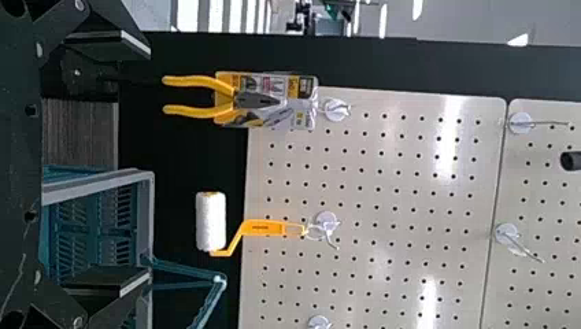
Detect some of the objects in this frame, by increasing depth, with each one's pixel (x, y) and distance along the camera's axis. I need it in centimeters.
1. yellow handled pliers: [240, 100]; 38.8 cm
2. yellow paint roller: [210, 206]; 42.2 cm
3. white pegboard hook: [518, 122]; 44.6 cm
4. white pegboard: [536, 195]; 45.8 cm
5. white pegboard hook: [336, 110]; 46.1 cm
6. white pegboard hook: [507, 235]; 46.3 cm
7. white pegboard: [410, 180]; 46.8 cm
8. white pegboard hook: [322, 226]; 47.8 cm

